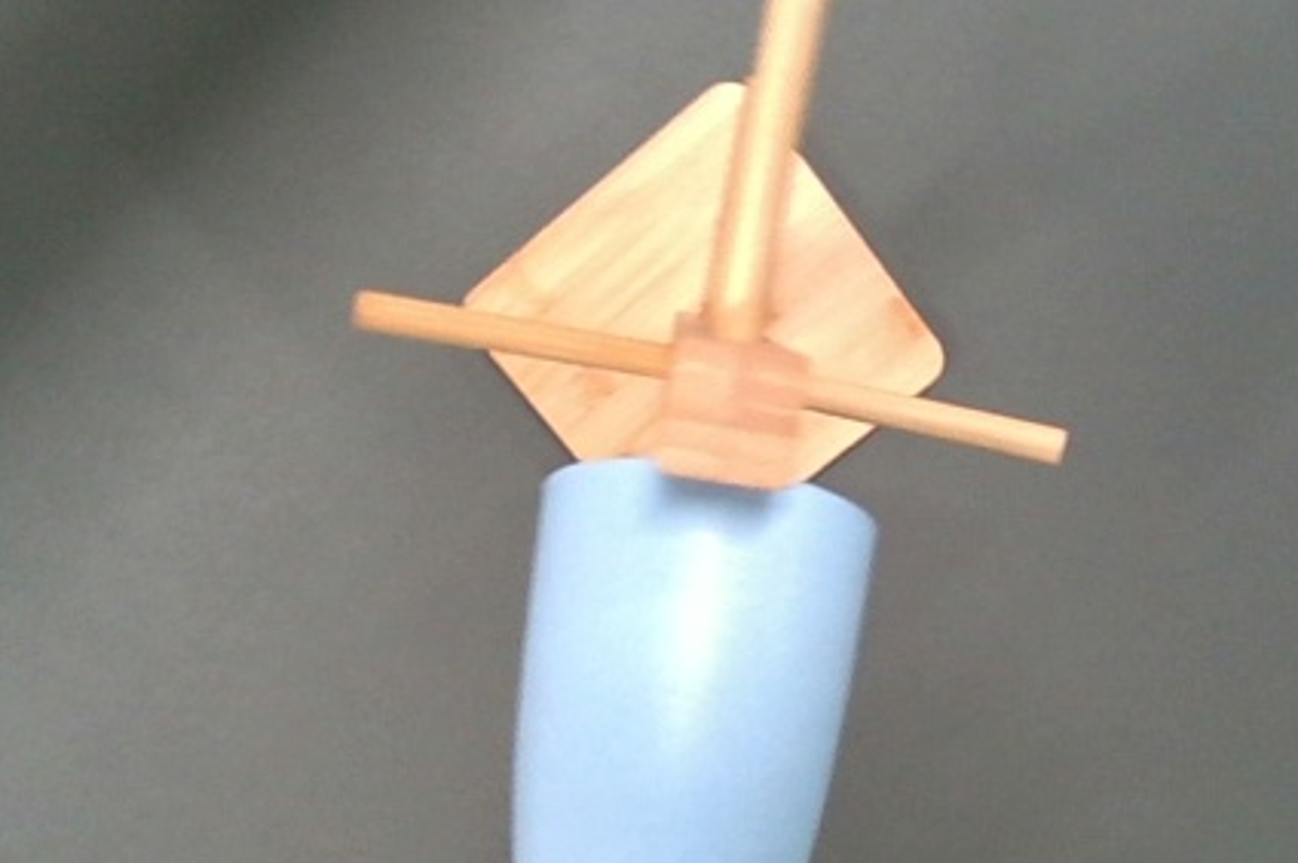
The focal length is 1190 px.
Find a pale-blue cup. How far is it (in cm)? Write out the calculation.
Position in the image: (693, 619)
Edges: (521, 710), (833, 754)
Apparent size = sqrt((833 - 521)^2 + (754 - 710)^2) = 315 px
Actual size ≈ 6.8 cm
Distance = focal length * actual size / apparent size = 1190 * 6.8 / 315 = 25.7 cm
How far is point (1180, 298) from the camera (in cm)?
54.9
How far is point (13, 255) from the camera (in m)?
0.547
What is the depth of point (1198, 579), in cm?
57.8
